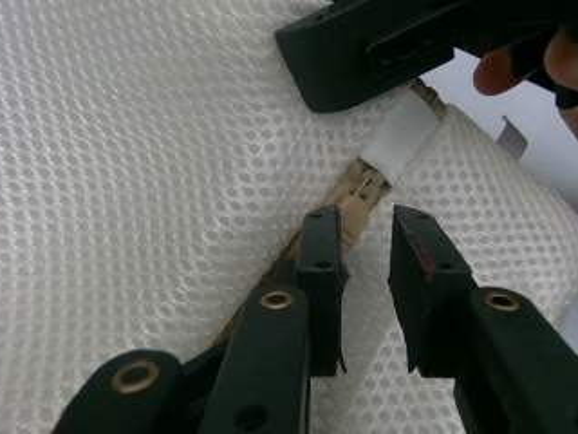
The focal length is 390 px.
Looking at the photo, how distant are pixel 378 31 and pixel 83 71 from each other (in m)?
0.10

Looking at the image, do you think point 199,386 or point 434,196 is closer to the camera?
point 199,386

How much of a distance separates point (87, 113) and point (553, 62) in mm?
144

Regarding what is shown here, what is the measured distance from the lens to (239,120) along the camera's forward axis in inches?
5.11

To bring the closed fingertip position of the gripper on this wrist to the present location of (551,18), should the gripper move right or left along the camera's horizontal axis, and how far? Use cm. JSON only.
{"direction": "right", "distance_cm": 4.6}

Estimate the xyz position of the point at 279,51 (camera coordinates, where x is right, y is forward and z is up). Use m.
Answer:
(-0.003, 0.125, 0.053)

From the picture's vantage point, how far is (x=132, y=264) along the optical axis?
0.426ft

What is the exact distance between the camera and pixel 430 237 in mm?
81

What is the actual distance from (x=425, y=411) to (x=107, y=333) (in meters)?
0.10

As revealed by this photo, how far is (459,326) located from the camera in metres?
0.07

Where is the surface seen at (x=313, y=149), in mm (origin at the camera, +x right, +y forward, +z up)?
(9, 132, 23)

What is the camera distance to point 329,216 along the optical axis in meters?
0.10

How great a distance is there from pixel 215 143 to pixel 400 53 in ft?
0.21

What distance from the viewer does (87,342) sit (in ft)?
0.40

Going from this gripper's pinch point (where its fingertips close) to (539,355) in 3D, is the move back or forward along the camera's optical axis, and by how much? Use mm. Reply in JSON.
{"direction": "back", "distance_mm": 59}

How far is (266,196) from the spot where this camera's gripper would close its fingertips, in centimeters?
3.8

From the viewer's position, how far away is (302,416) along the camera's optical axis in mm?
53

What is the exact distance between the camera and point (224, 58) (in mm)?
126

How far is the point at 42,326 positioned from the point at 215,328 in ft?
0.16

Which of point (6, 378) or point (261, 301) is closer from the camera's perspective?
point (261, 301)

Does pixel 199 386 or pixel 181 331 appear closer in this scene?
pixel 199 386

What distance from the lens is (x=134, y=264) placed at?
5.12 inches

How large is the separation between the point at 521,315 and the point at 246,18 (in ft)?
0.37

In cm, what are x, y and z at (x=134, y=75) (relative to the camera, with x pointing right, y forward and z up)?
(-5.0, 13.1, 4.6)

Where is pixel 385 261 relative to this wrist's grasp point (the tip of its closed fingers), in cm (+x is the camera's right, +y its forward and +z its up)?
(1.2, 1.9, -0.9)
